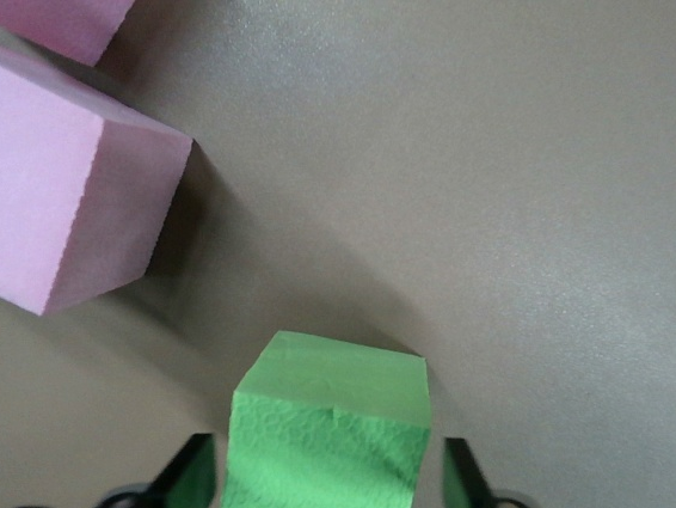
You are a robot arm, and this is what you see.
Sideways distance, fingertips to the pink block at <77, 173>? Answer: 64 millimeters to the left
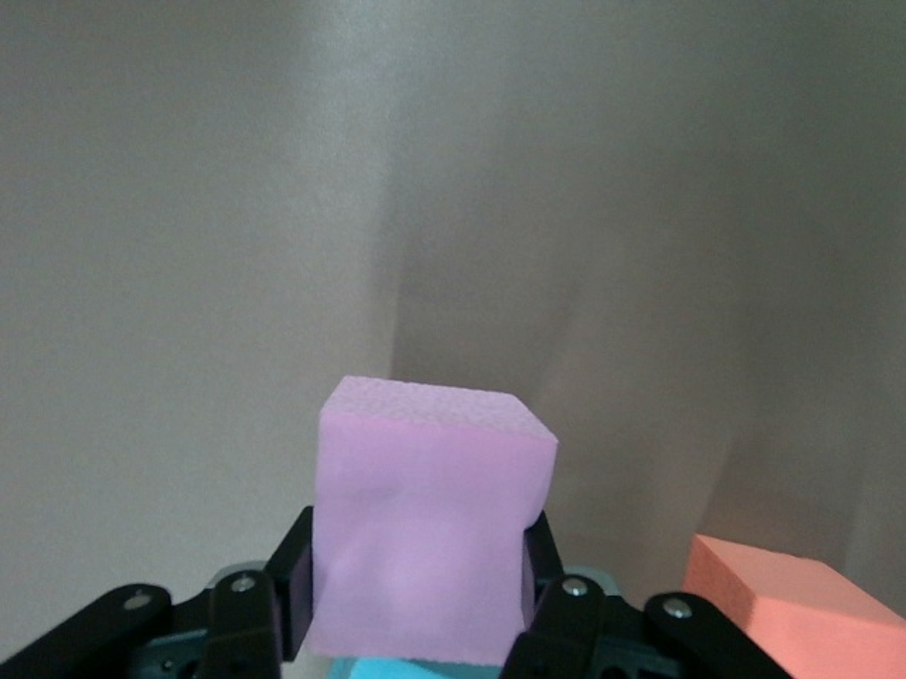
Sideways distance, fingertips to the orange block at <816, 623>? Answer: 141 millimeters to the right
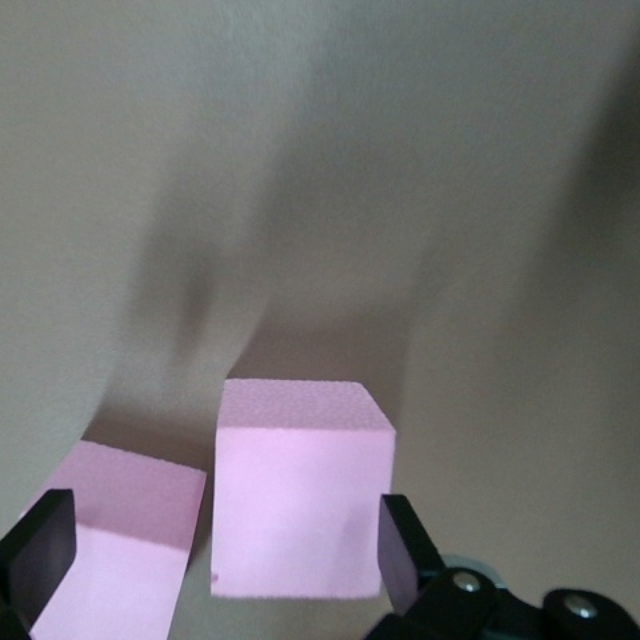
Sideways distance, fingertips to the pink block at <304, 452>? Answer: 25 millimeters to the right
